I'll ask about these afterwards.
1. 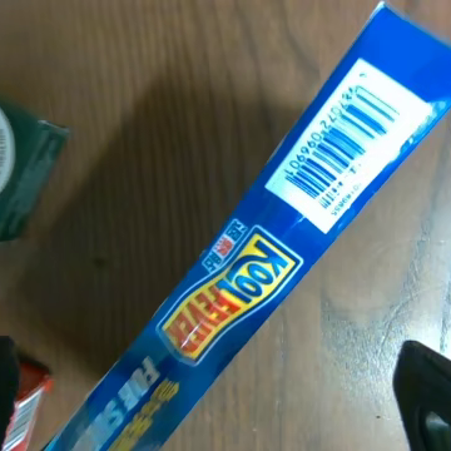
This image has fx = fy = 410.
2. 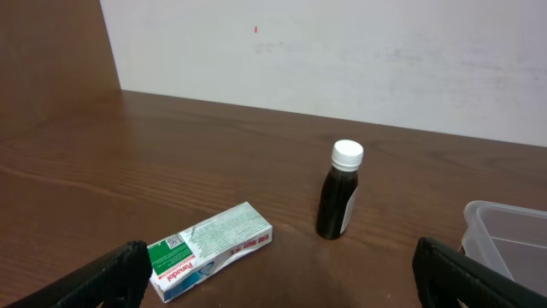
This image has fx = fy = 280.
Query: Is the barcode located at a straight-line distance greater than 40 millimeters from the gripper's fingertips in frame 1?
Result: Yes
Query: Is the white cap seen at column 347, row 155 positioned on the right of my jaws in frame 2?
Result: Yes
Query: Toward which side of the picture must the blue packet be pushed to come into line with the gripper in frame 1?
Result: Left
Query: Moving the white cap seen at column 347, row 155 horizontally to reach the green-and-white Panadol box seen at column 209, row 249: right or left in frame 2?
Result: Left
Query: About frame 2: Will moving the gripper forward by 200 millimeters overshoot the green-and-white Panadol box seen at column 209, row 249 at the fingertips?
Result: Yes
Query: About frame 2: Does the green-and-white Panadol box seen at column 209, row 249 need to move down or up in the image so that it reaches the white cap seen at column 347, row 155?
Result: Up
